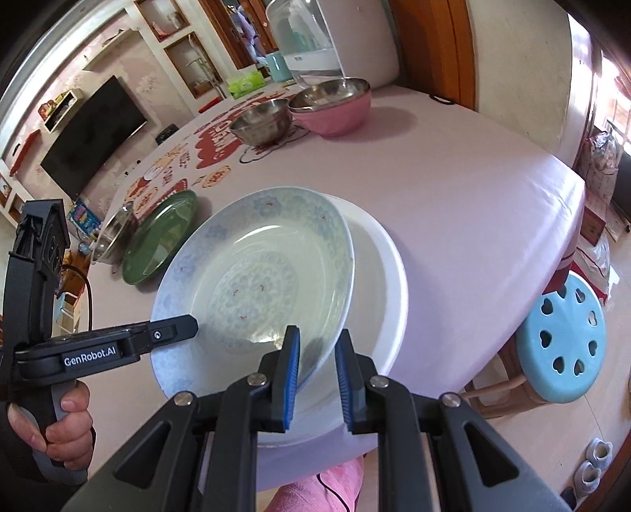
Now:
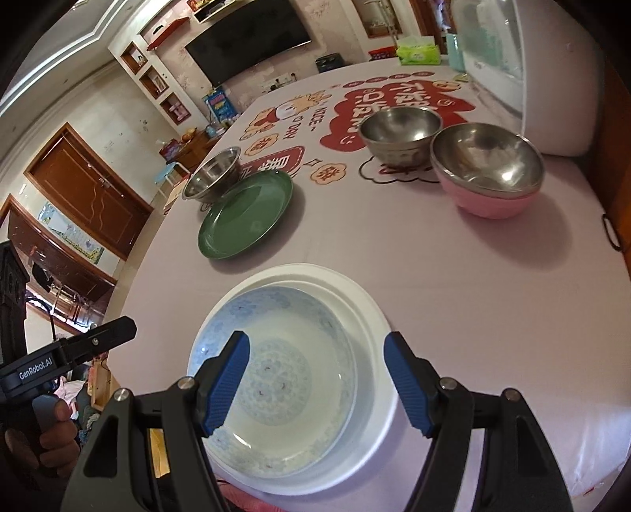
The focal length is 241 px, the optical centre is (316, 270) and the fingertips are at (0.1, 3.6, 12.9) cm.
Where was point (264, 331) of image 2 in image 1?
[216, 271]
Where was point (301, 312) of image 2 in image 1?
[241, 225]
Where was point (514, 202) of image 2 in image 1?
[360, 101]
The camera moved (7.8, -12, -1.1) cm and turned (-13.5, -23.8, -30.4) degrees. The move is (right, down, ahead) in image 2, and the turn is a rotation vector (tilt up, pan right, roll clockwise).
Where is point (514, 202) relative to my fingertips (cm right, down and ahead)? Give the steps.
In image 1: (360, 101)
Lens distortion: too large to triangulate
Depth ≈ 14.2 cm
Right of the camera ≈ 16.2 cm
Down from the camera ≈ -5.6 cm
From the fingertips = (right, down, depth) - fingertips = (16.2, -5.6, 14.2) - (0.1, 3.6, 12.9) = (16.1, -9.2, 1.3) cm
Between the fingers? no
